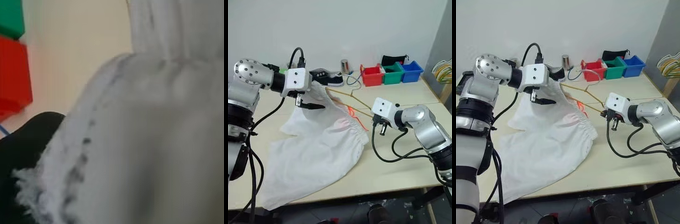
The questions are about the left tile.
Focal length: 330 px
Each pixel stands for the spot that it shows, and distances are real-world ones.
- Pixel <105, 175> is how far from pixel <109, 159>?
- approximately 3mm
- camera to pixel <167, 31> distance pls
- approximately 64mm
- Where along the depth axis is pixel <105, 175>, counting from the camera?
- approximately 62mm
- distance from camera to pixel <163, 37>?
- approximately 64mm
